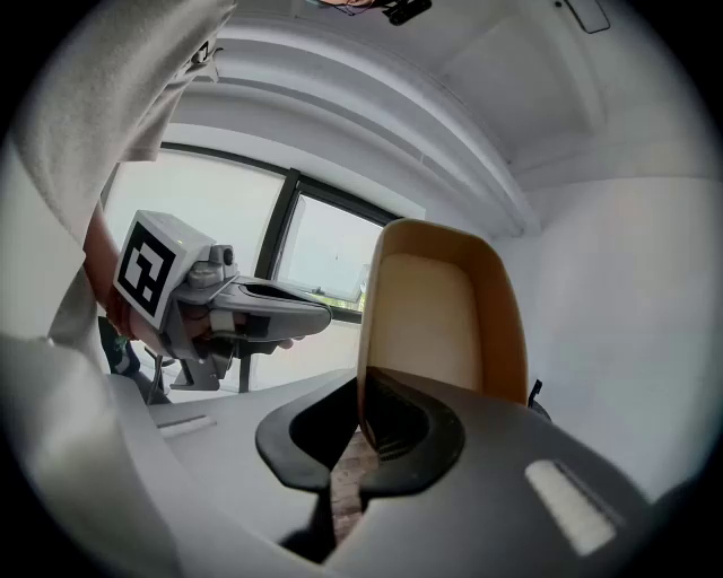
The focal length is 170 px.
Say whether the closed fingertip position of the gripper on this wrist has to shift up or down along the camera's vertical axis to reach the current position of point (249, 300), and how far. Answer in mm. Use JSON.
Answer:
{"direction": "up", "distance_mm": 42}

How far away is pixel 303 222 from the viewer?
1.23 meters

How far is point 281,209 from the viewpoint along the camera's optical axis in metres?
0.98

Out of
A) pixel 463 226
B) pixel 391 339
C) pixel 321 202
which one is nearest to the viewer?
pixel 391 339

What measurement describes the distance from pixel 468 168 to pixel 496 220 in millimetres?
668

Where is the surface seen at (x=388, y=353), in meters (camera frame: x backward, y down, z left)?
(-0.127, 0.053, -0.020)

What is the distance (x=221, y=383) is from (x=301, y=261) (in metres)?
1.16

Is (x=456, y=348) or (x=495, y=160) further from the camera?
(x=495, y=160)

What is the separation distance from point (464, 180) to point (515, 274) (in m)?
0.99

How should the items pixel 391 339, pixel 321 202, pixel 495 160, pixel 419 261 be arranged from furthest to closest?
pixel 321 202, pixel 495 160, pixel 419 261, pixel 391 339

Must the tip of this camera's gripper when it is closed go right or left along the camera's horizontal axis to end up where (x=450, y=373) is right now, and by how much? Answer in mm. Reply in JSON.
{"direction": "right", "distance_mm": 84}

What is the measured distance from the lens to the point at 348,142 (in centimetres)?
82.4

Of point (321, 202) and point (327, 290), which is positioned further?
point (327, 290)

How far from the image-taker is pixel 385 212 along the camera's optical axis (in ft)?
4.17

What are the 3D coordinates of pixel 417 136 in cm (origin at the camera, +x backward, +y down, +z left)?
(-72.1, -81.9, -30.0)

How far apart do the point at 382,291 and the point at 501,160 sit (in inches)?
47.57

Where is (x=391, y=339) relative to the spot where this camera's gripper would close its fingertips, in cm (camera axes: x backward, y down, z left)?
(-2.4, -1.1, -3.0)

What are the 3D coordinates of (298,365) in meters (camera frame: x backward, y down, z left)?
(-1.297, 0.657, 0.528)

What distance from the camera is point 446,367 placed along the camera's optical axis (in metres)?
0.13

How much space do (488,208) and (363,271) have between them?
1202 mm

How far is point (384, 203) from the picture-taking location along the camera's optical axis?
117.6cm

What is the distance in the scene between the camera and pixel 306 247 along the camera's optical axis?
1.30m

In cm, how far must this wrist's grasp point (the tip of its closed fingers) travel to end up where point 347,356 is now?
148.0

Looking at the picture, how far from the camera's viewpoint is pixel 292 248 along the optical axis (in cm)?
126.9

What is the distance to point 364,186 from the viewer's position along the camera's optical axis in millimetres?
1019

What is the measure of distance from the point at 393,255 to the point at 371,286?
2.28 inches

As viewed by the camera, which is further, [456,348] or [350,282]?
[350,282]
